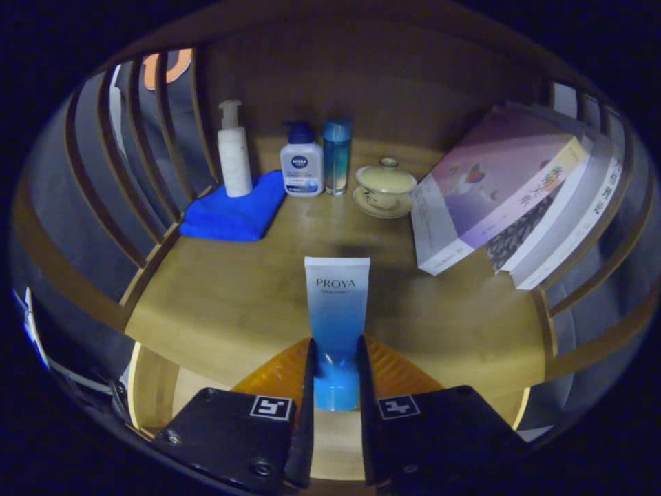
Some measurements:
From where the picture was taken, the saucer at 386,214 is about 0.295 m away.
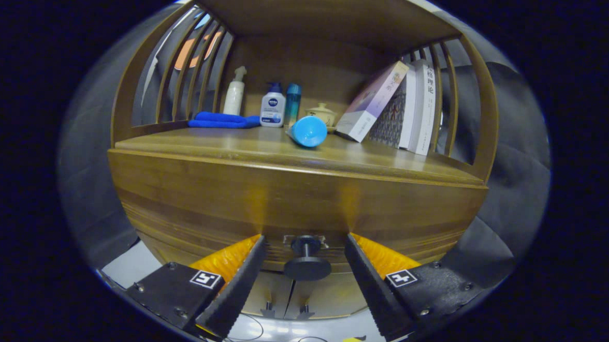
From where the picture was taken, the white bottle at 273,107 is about 0.389 m away.
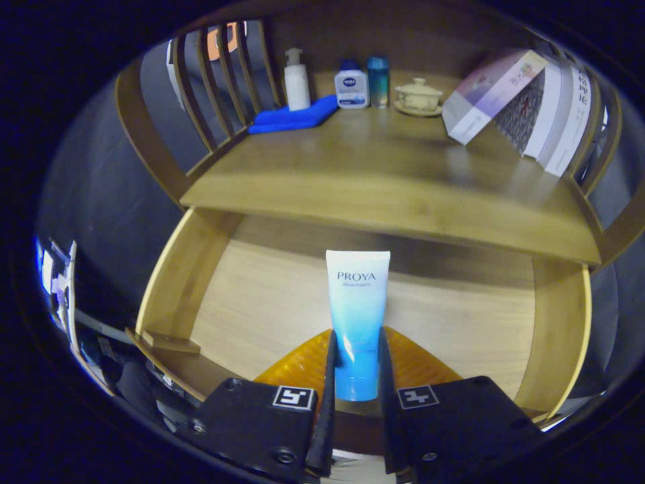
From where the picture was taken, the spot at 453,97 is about 0.228 m away.
